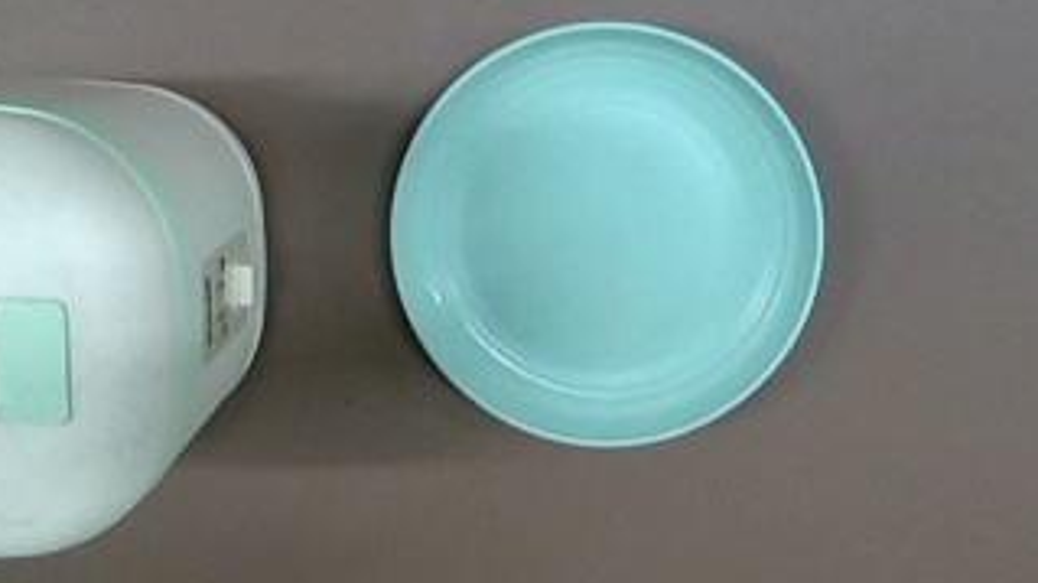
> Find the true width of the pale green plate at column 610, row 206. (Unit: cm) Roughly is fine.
20 cm.
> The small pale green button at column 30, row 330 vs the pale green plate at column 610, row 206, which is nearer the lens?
The small pale green button.
